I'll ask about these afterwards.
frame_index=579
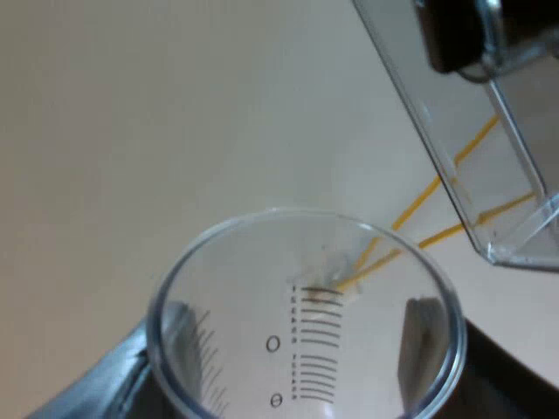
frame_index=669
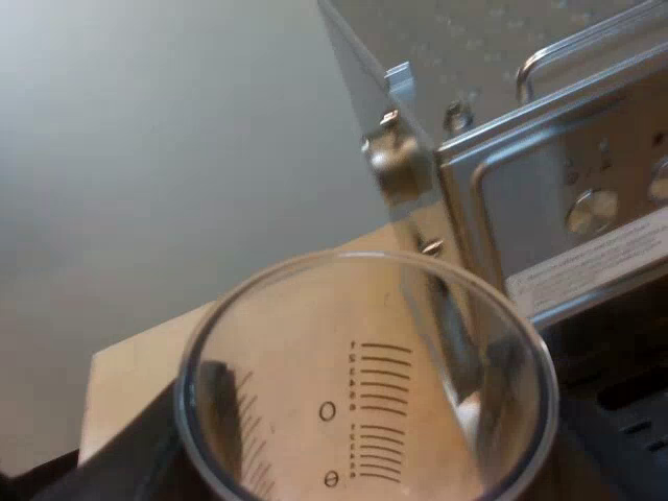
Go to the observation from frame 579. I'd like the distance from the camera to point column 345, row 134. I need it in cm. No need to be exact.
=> 85
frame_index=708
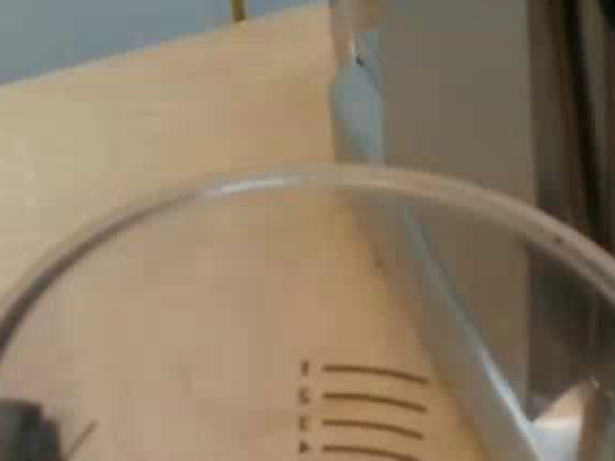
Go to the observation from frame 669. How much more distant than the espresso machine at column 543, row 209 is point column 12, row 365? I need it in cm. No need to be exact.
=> 102
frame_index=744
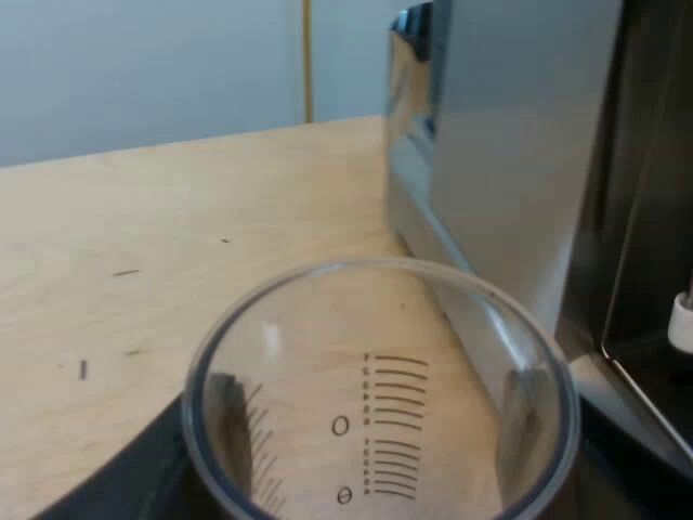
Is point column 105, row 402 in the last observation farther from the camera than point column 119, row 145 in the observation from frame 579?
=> no
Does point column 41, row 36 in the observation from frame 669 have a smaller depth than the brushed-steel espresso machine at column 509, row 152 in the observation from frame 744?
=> no
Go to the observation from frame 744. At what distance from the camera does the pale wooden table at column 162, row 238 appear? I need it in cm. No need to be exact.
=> 37
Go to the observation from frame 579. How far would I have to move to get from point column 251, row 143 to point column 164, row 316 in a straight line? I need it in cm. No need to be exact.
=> 72
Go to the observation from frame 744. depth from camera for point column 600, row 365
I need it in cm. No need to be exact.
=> 22
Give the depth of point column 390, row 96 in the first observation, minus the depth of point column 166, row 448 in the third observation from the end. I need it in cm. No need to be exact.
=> 77
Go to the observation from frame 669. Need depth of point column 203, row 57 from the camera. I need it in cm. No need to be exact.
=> 102
